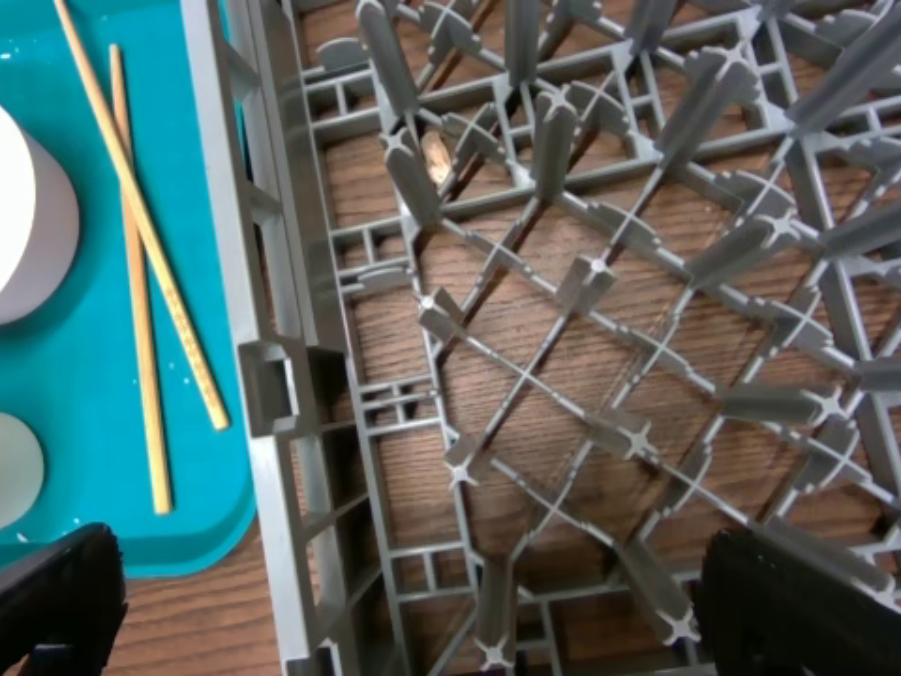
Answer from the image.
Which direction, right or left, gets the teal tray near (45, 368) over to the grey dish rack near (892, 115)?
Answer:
Right
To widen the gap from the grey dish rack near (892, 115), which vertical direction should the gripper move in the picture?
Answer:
Down
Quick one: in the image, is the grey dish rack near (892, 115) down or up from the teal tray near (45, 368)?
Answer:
Up
